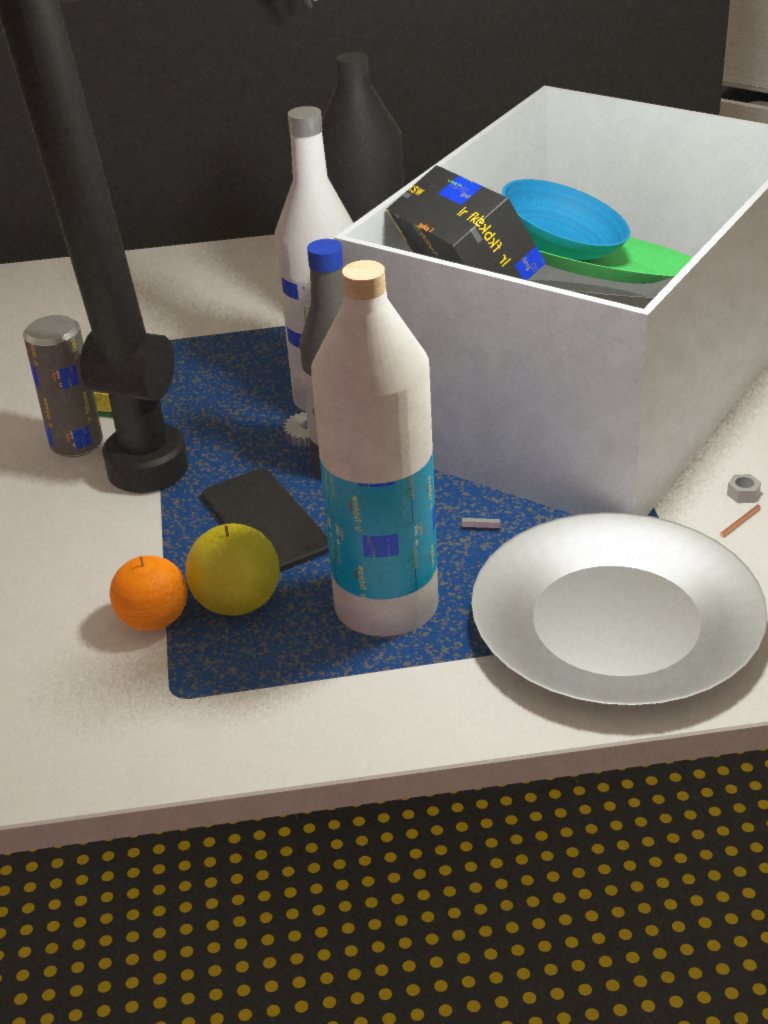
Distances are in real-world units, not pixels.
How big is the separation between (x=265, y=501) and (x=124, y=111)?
0.66 m

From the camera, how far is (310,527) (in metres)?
1.27

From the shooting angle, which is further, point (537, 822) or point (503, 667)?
point (537, 822)

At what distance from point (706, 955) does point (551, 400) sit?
0.81 m

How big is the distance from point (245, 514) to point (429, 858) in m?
0.71

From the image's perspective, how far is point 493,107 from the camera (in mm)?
1772

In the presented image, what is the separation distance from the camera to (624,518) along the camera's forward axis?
4.039 ft

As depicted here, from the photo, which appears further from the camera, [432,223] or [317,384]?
[432,223]

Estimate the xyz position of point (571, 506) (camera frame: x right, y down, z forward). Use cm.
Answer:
(16.8, -0.5, 127.0)

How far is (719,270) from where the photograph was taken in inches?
48.67

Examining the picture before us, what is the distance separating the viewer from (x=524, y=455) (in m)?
1.27

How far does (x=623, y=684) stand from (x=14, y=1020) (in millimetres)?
955

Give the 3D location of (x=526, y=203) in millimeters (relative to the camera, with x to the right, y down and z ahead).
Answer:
(139, -301, 1381)

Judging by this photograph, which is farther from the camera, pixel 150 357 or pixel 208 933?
pixel 208 933

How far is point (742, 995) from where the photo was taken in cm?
162.8

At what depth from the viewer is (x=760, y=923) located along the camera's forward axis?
5.590 ft

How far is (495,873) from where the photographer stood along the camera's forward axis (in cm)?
178.4
